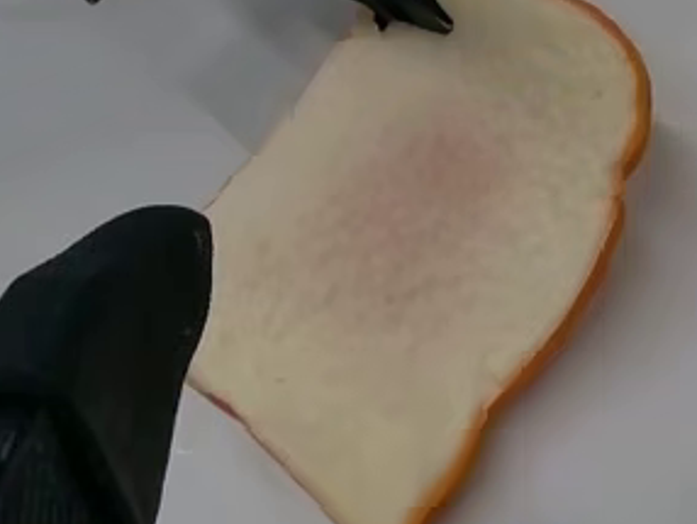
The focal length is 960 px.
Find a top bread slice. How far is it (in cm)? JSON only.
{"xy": [415, 235], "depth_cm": 24.4}
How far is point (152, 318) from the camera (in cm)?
8.6
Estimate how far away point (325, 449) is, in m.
0.220
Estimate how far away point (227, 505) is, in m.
0.225
